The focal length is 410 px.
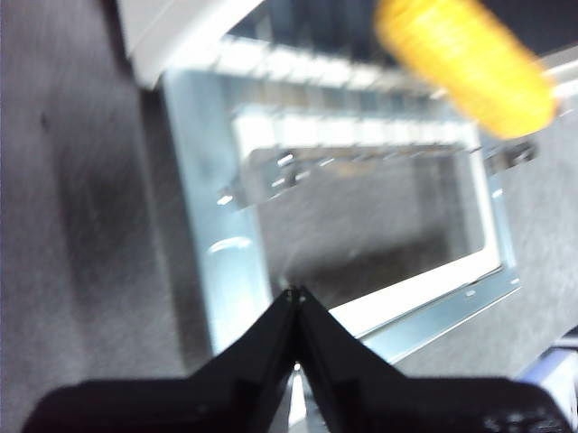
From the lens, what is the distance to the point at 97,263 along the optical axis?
184mm

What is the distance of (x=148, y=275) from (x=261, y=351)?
4.94 inches

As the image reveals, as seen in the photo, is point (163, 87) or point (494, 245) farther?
point (494, 245)

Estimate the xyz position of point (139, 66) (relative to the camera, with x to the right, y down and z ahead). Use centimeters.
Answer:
(-6.4, -6.2, 16.8)

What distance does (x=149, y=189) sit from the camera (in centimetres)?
20.3

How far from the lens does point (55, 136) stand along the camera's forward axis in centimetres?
18.0

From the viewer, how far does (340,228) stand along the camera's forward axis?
28.4 centimetres

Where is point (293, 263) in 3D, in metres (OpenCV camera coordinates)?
(-0.002, 0.029, 0.254)

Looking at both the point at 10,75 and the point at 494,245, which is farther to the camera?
the point at 494,245

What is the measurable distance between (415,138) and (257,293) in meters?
0.18

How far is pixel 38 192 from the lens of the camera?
17.3 centimetres

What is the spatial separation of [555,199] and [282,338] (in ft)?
1.89

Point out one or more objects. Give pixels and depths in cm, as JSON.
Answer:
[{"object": "open door", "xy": [361, 225], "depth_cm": 29.8}]

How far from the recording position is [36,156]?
0.571ft

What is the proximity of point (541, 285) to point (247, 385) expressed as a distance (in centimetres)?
52.6

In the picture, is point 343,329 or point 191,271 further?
point 191,271

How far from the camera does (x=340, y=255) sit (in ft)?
0.92

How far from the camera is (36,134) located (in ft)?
0.57
